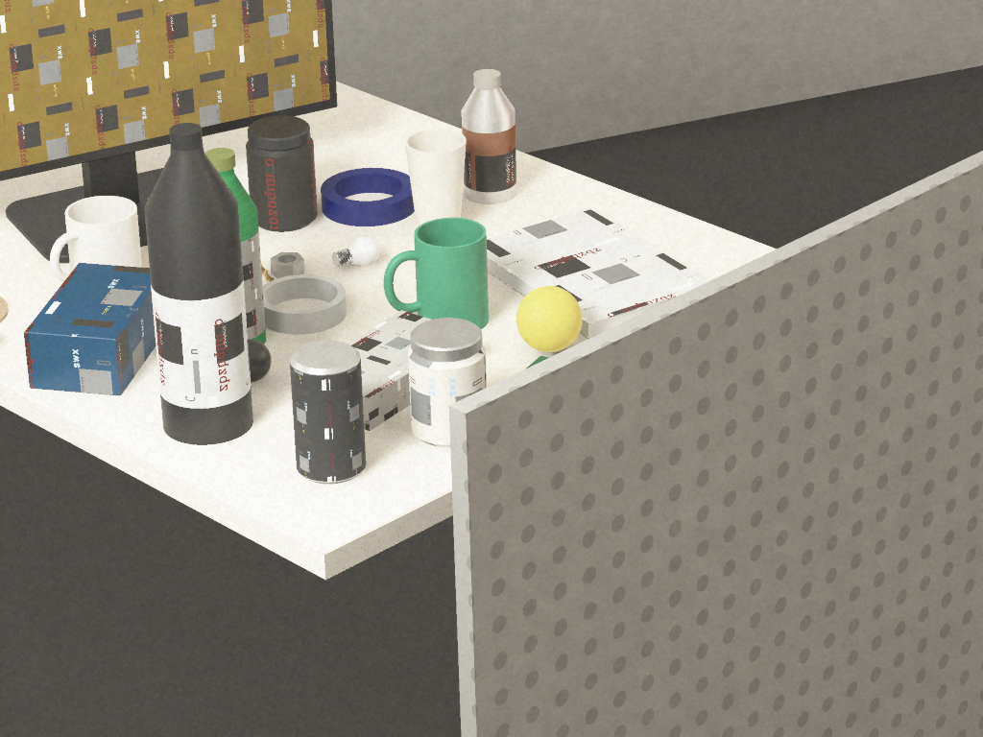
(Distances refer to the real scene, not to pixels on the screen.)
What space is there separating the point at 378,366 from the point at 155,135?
1.752 ft

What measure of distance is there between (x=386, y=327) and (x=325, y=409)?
0.264 m

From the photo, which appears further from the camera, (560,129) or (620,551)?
(560,129)

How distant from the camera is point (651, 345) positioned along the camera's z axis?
2.730m

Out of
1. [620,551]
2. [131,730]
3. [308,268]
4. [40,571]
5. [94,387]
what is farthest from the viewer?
[40,571]

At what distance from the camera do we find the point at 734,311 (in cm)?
279.9

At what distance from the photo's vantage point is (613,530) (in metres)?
2.776

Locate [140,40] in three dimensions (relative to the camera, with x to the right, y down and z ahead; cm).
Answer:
(-38.2, -35.6, 340.1)

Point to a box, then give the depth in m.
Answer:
(92, 331), 3.091 m

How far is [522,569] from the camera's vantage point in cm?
270.2

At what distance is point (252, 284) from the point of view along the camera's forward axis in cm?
315.2

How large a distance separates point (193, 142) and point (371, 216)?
562 millimetres

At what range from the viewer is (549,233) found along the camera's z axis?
3.374m

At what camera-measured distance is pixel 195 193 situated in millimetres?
2903

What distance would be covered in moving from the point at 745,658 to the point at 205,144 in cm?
103.9

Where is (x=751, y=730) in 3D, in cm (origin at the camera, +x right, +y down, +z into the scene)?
(25.2, 35.1, 303.2)

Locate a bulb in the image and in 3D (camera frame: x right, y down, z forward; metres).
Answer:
[357,253], at (-0.143, -0.122, 3.335)

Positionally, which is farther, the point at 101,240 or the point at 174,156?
the point at 101,240

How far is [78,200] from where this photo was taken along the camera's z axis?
350.4 cm
